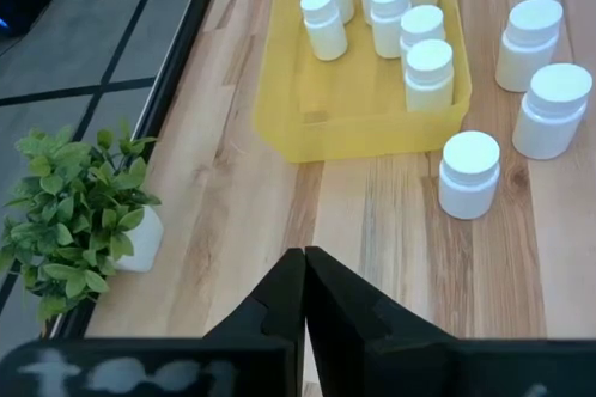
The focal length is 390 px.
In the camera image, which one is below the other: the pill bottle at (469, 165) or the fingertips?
the fingertips
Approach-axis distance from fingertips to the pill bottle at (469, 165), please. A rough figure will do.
roughly 16 centimeters
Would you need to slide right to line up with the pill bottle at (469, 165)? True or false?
true
